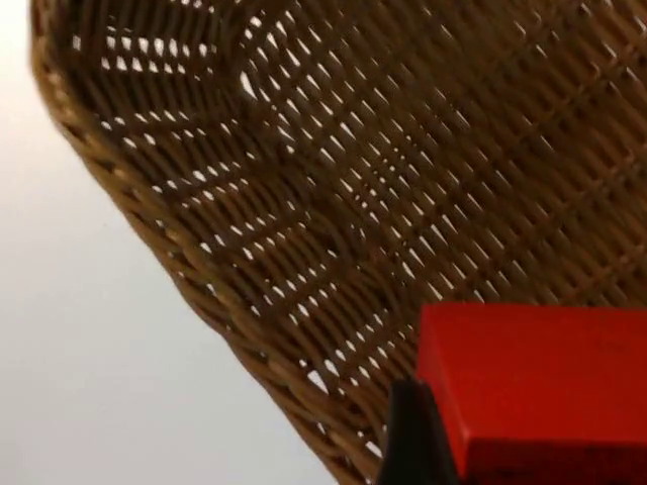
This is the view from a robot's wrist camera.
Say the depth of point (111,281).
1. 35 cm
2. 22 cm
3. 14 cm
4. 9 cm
1. 35 cm
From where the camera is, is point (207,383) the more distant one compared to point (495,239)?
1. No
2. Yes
2. Yes
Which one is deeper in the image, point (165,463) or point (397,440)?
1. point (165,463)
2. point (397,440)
1. point (165,463)
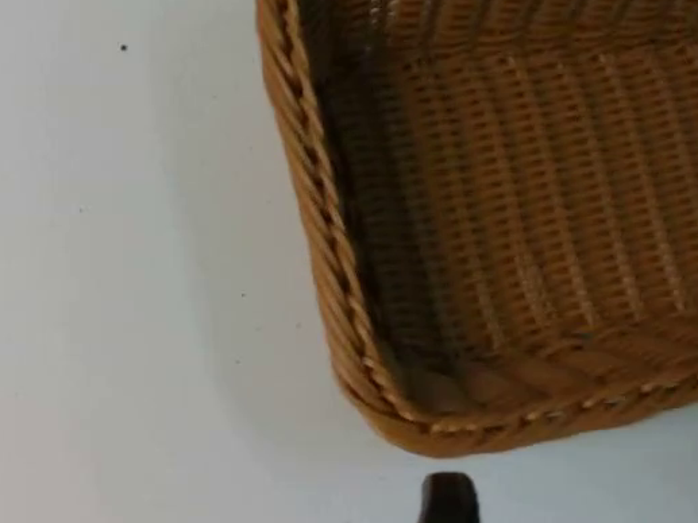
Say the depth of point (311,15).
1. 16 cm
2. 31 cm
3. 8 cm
2. 31 cm
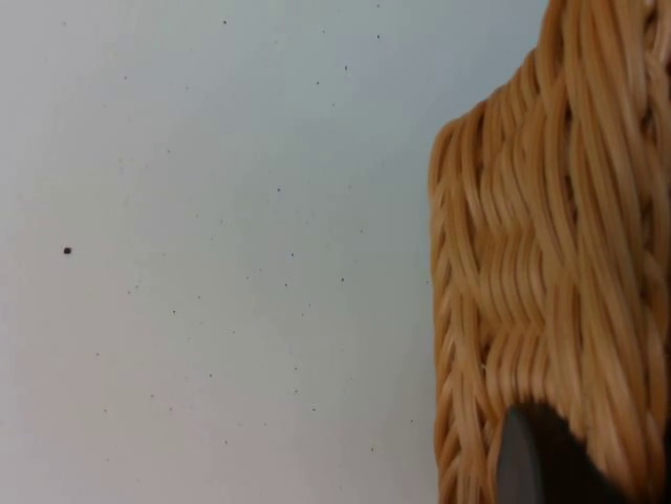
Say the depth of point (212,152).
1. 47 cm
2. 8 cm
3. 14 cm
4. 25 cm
4. 25 cm
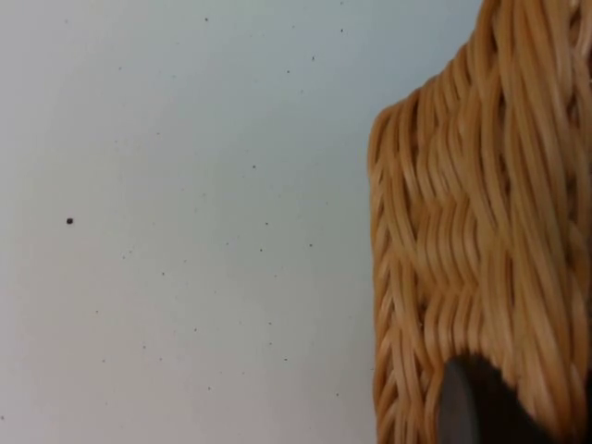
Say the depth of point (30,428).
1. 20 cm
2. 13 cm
1. 20 cm
